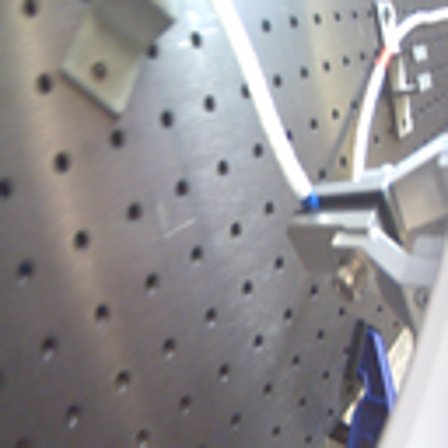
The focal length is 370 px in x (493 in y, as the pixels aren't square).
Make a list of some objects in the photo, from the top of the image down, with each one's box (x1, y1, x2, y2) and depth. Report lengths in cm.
1. metal angle bracket: [63, 0, 178, 116], 13.9 cm
2. metal angle bracket: [374, 0, 416, 140], 27.9 cm
3. blue plastic clamp: [346, 329, 396, 448], 23.6 cm

